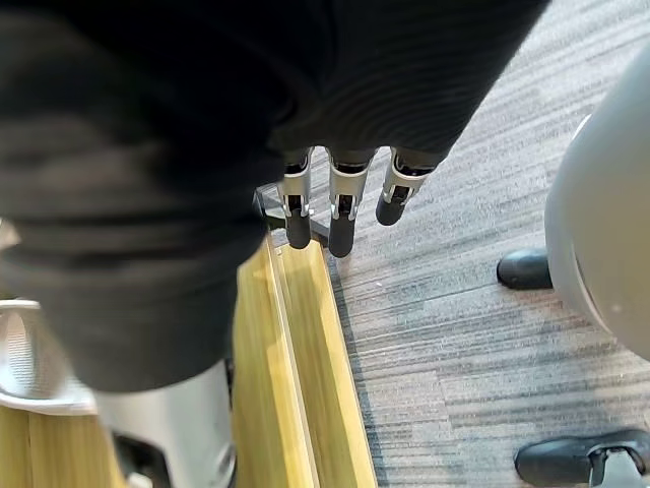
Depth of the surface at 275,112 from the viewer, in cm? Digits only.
5.4

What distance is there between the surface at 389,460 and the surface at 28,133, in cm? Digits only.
69.3

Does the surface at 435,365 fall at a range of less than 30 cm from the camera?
Nope.

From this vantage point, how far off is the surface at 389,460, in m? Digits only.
0.579

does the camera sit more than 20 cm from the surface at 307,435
Yep.

